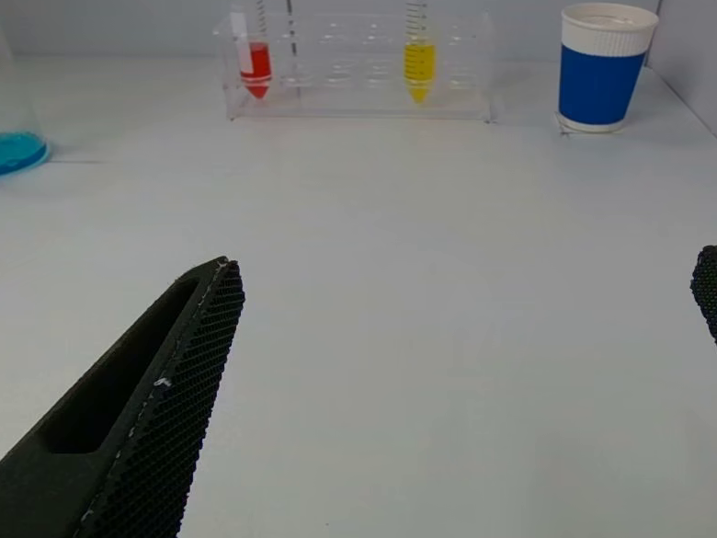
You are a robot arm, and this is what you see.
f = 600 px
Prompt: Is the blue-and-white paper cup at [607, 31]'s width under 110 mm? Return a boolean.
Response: True

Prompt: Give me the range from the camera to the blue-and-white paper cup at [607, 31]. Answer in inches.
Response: 18.1 in

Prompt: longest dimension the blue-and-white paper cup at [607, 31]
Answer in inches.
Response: 4.3 in

